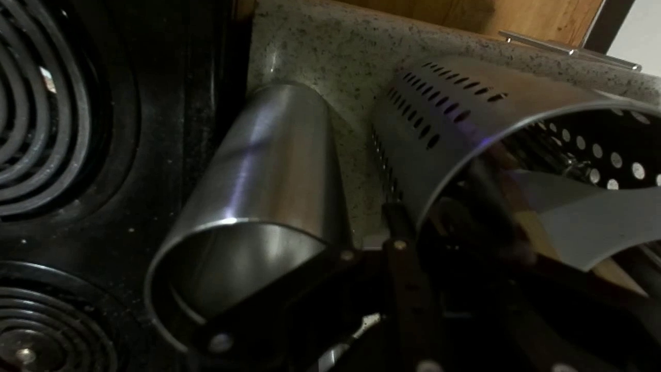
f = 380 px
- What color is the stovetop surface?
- Black.
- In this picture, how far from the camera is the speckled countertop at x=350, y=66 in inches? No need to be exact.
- 11 inches
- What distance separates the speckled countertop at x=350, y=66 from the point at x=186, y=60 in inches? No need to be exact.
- 5 inches
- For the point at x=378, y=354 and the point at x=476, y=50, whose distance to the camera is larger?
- The point at x=476, y=50
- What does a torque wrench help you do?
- It helps you tighten a bolt or nut to a specific torque.
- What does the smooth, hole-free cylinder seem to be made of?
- Brushed metal, likely stainless steel.
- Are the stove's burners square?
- No, they're round coils.
